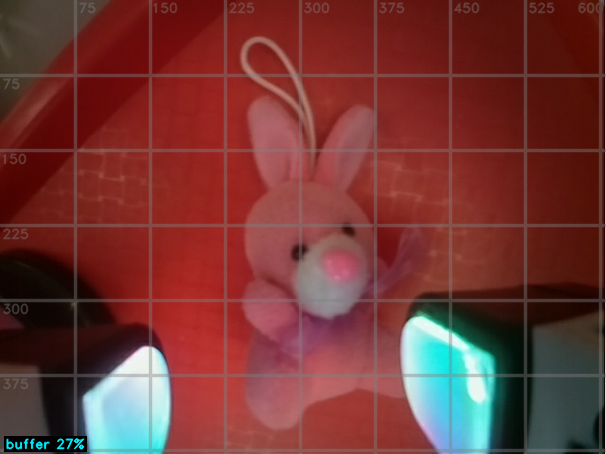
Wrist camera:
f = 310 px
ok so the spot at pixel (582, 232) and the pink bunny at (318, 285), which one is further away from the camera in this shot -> The spot at pixel (582, 232).
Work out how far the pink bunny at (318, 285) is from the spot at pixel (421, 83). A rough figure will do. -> Approx. 7 cm.
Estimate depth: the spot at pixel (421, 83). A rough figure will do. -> Approx. 9 cm.
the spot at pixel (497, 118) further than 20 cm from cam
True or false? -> False.
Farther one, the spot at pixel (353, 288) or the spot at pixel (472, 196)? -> The spot at pixel (472, 196).
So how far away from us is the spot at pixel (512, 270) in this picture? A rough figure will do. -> Approx. 10 cm.
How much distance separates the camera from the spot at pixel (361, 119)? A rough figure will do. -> Approx. 8 cm.
